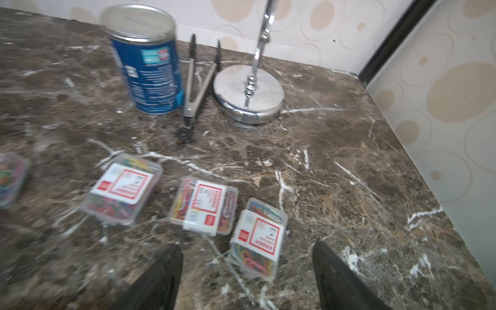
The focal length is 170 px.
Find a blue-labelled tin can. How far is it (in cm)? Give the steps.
Position in the image: (140, 27)
Edge pixels: (120, 67), (175, 44)
Size in the image = √((175 − 120)² + (67 − 44)²) = 60 px
Actual size ≈ 7.6 cm
Depth = focal length × actual size / size in the image = 170 × 7.6 / 60 = 21.5 cm
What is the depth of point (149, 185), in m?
0.20
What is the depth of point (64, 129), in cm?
23.9
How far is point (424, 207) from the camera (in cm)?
28.8
